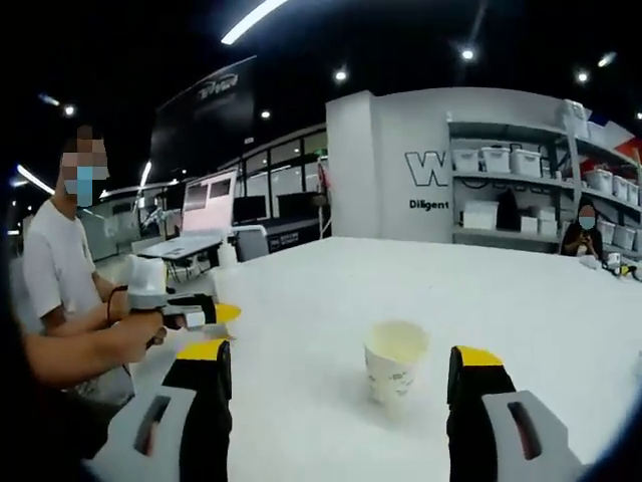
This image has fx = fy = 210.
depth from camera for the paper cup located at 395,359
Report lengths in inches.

The depth is 6.3in.

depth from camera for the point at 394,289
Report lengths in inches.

The depth is 19.6in.

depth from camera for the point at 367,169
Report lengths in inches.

The depth is 108.6in.

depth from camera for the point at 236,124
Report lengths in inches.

The depth is 21.0in.

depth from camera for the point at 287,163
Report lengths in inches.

The depth is 160.9in.

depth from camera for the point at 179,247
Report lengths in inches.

The depth is 22.2in.

